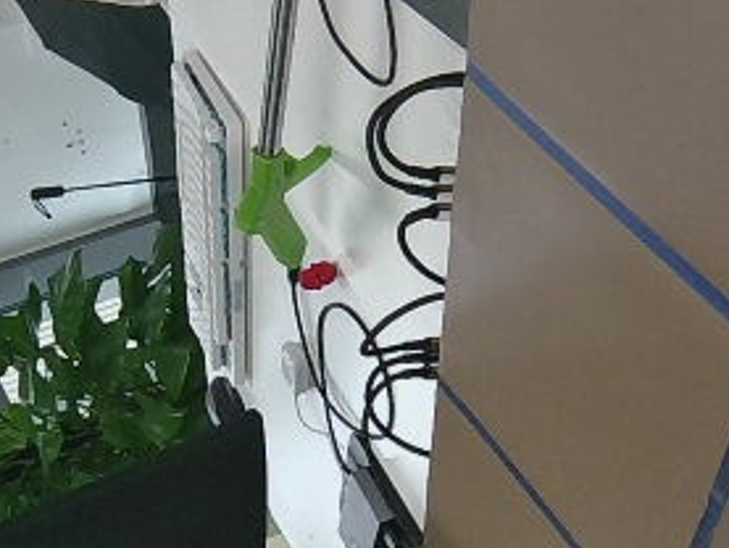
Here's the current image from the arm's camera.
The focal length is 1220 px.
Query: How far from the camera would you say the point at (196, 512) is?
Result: About 1.052m
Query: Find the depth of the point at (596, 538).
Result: About 0.696m
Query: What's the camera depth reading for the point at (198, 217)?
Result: About 1.409m
